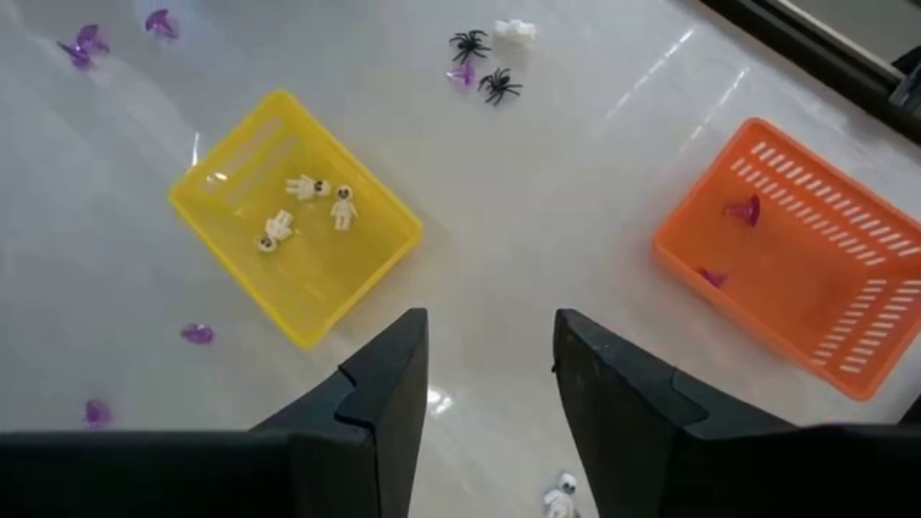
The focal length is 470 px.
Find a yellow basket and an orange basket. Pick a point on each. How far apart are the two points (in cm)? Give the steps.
Yellow basket: at (295, 216), depth ≈ 36.7 cm
Orange basket: at (792, 274), depth ≈ 33.6 cm
Gap across the image ≈ 37.2 cm
Depth gap = 36.7 − 33.6 = 3.1 cm
Distance = √(gap across the image² + depth gap²) = √(37.2² + 3.1²) = 37.3 cm
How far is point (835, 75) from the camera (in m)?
0.352
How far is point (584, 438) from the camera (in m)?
0.089
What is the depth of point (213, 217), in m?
0.344
